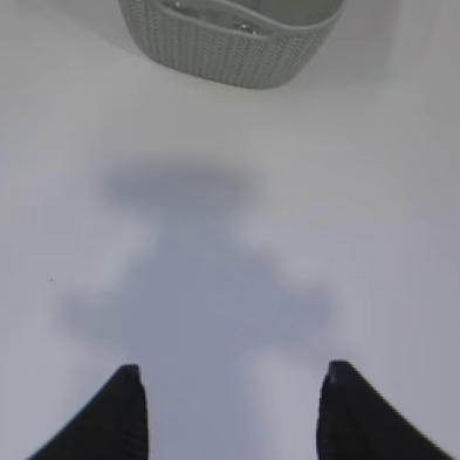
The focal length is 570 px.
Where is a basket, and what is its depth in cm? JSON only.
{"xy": [248, 43], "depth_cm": 35.6}
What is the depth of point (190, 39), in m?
0.37
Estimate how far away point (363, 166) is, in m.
0.42
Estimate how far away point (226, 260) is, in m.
0.38
